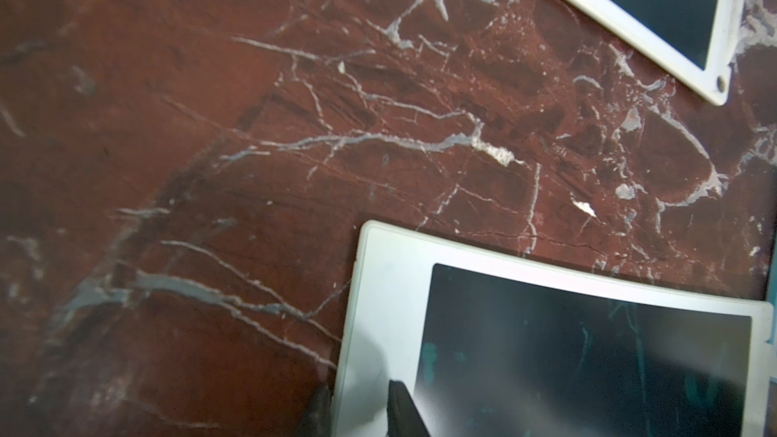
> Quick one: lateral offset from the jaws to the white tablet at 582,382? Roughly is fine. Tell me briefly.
9 cm right or so.
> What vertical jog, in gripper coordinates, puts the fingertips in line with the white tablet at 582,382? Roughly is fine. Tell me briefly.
Go 3 cm down.
